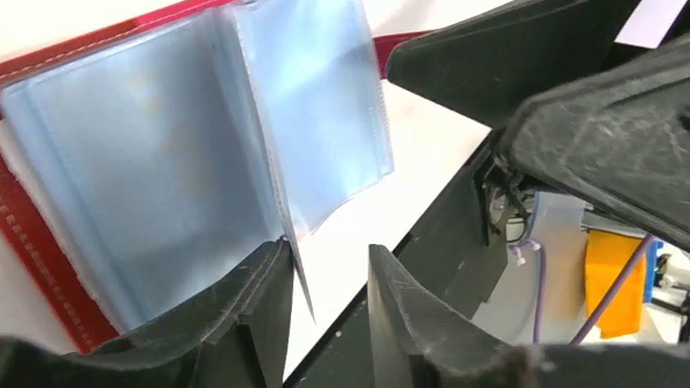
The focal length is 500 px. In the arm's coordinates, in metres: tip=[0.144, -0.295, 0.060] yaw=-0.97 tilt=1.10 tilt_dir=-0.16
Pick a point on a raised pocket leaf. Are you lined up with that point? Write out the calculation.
Raised pocket leaf: at (310, 110)
Where the gripper would land if lowered vertically: (224, 226)
Gap right in the image ≈ 0.044 m
Gap up in the image ≈ 0.040 m
Image right, in the arm's axes = (cos(yaw), sin(yaw)) = (cos(-0.97), sin(-0.97)) = (0.565, -0.825)
Image up, in the arm's axes = (-sin(yaw), cos(yaw)) = (0.825, 0.565)
Move = gap right * image right + gap up * image up = 0.044 * (0.565, -0.825) + 0.040 * (0.825, 0.565) = (0.058, -0.014) m
New position = tip + move = (0.144, -0.295) + (0.058, -0.014) = (0.202, -0.309) m
Distance to move = sqrt(0.058^2 + (-0.014)^2) = 0.060 m
Lined up (within 0.02 m)? 0.060 >= 0.02, so no
